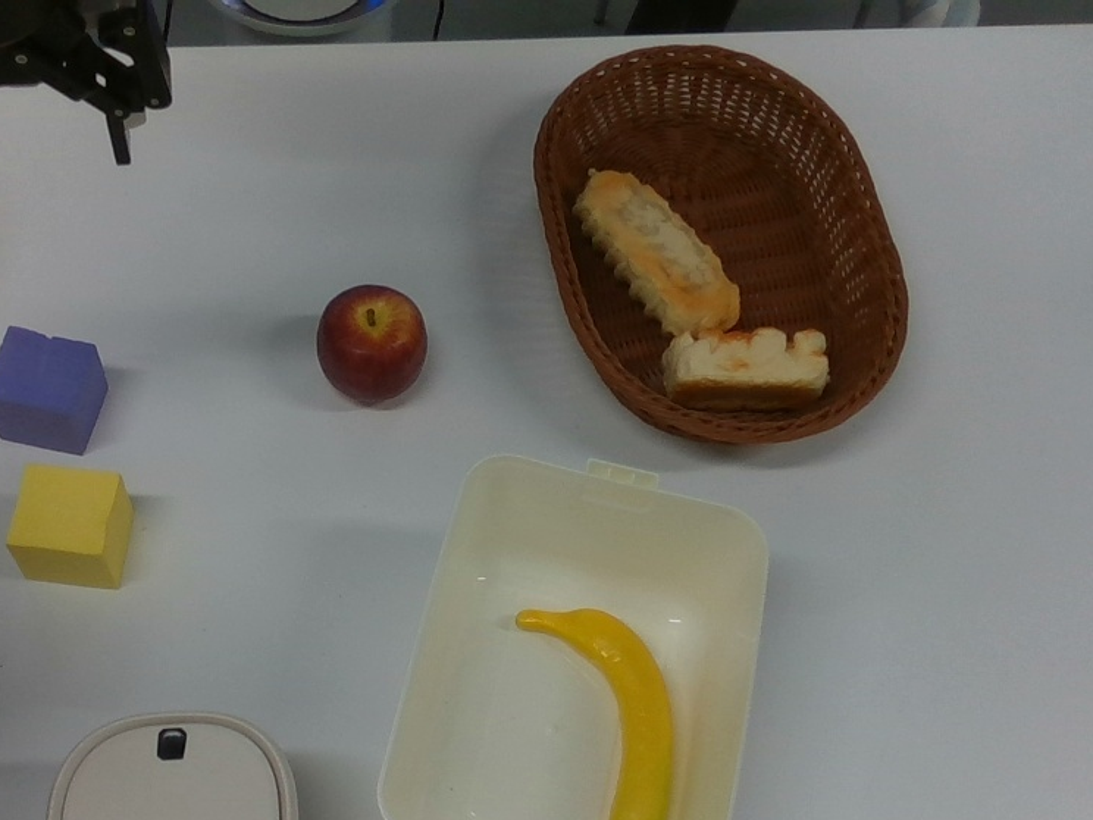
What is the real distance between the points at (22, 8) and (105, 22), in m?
0.053
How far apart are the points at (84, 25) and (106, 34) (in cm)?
1.1
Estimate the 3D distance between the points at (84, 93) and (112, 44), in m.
0.030
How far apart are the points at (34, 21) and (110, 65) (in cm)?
8.0
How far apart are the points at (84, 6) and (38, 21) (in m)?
0.038
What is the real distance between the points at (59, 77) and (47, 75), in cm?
0.5
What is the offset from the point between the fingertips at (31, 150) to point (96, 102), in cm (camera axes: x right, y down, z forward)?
4.5, -0.9, -4.8
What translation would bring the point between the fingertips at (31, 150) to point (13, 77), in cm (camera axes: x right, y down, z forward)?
1.1, -1.5, -6.7
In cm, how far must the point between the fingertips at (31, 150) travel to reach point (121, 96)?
7.2
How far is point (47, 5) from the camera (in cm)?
55.7
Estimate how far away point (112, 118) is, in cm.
63.9
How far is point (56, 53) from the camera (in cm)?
59.7
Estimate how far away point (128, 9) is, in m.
0.585
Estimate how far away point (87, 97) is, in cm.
61.8
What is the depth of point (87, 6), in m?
0.588
